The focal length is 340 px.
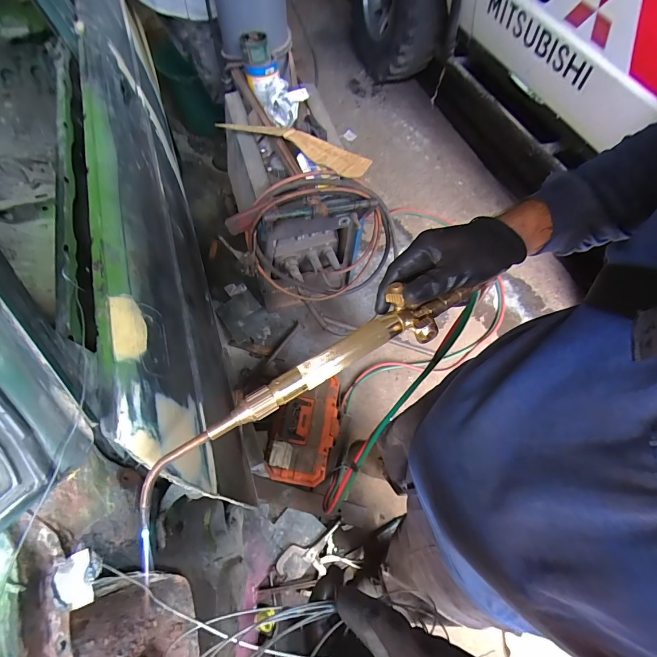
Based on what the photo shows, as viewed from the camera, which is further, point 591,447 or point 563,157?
point 563,157

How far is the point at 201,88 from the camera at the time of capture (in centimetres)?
145.3

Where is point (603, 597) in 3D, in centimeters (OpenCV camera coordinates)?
(16.4, 16.1, 20.2)

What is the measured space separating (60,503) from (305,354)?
122.1 cm

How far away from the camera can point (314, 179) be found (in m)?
0.968

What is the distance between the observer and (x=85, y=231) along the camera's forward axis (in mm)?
458

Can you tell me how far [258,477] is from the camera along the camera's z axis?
1261 millimetres

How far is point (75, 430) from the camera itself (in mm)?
291

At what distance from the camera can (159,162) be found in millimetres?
712

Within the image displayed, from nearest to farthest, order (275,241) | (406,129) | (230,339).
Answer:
(275,241) → (230,339) → (406,129)

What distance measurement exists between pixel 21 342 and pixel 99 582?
8.23 inches

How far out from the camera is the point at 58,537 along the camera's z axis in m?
0.282

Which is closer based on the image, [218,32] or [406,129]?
[218,32]

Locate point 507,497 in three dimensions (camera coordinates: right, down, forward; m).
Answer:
(0.144, 0.136, 0.274)

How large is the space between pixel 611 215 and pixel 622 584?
0.334 metres

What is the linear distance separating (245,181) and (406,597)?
1201 mm

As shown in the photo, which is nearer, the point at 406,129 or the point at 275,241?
the point at 275,241

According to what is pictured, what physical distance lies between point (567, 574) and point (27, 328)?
44.4 centimetres

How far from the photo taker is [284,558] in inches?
46.35

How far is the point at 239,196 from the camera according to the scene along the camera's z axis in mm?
1242

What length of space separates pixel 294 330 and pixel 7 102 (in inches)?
52.59

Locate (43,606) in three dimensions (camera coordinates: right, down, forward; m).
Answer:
(-0.225, 0.220, 0.269)

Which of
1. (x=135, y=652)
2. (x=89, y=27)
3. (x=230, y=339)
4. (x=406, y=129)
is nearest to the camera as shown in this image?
(x=135, y=652)
